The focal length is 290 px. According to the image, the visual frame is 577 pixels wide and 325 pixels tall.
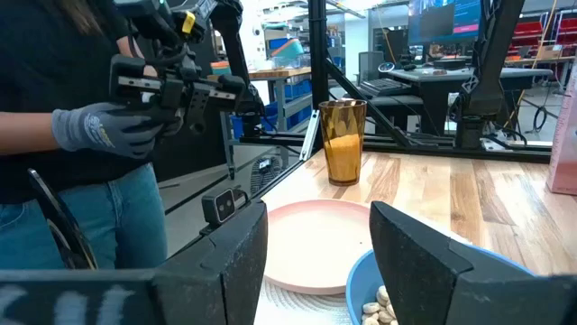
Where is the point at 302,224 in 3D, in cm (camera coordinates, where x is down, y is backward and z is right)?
(9.5, -46.2, 2.1)

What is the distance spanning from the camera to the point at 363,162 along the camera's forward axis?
2.413ft

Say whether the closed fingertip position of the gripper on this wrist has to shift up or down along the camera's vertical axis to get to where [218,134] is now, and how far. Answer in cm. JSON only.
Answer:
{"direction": "up", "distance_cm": 36.6}

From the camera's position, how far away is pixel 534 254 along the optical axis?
1.185ft

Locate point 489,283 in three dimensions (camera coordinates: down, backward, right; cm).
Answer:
(2.1, -5.1, 3.6)

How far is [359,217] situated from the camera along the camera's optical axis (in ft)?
1.498

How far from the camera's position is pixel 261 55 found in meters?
3.254

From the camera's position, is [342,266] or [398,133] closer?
[342,266]

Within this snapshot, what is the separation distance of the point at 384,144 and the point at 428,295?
770mm

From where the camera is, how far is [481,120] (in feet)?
2.184

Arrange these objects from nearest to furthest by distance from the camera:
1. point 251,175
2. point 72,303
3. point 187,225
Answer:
point 72,303, point 187,225, point 251,175

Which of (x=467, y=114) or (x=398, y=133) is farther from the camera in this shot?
(x=398, y=133)

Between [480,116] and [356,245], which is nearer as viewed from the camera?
[356,245]

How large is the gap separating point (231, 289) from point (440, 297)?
0.150 feet

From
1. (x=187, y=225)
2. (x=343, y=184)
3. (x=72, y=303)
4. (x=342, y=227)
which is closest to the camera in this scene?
(x=72, y=303)

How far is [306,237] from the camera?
429mm

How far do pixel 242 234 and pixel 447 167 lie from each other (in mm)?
688

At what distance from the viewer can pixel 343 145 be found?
57.9cm

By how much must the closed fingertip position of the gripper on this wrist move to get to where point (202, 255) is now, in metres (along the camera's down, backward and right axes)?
(0.002, 0.043, -0.030)

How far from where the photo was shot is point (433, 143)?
767 mm

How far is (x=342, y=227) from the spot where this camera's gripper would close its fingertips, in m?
0.350

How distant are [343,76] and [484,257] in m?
0.757

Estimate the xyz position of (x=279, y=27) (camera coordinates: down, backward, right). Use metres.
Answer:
(-1.512, -3.223, -0.102)

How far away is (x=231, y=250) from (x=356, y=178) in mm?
562

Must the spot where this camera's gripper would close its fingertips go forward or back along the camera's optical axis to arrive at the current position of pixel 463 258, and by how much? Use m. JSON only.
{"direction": "back", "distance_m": 0.046}

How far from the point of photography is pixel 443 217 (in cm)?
46.0

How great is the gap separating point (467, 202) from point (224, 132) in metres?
3.108
